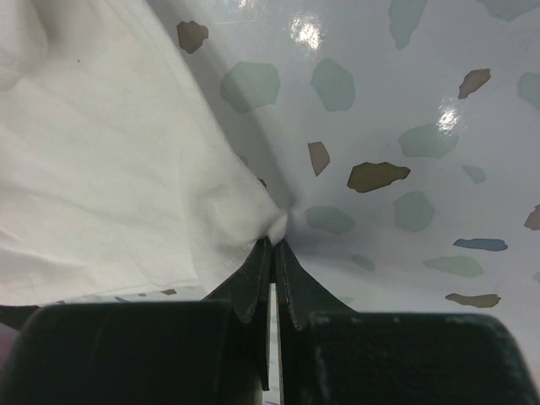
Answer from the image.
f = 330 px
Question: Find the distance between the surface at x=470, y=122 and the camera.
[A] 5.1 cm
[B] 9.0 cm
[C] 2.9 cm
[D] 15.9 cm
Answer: B

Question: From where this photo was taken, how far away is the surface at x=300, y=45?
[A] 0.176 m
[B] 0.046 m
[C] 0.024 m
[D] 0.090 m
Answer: D

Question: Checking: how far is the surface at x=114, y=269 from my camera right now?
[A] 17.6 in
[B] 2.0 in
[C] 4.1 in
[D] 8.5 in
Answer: D

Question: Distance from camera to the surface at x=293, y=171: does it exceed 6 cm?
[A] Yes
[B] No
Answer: A

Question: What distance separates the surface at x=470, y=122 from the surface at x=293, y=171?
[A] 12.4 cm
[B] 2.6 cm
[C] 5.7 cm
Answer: C

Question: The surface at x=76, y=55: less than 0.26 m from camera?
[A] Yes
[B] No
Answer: A

